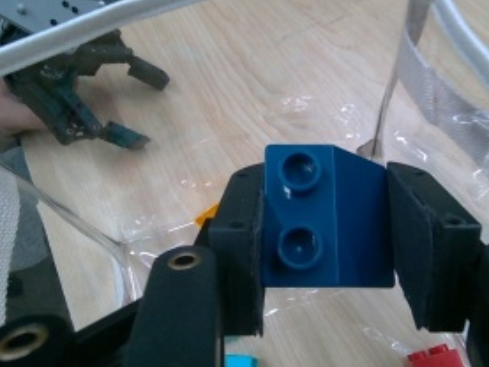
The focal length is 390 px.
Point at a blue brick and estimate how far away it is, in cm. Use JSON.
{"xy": [325, 223], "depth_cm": 8.3}
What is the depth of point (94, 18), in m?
0.160
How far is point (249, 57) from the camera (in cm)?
42.9
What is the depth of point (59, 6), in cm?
29.1
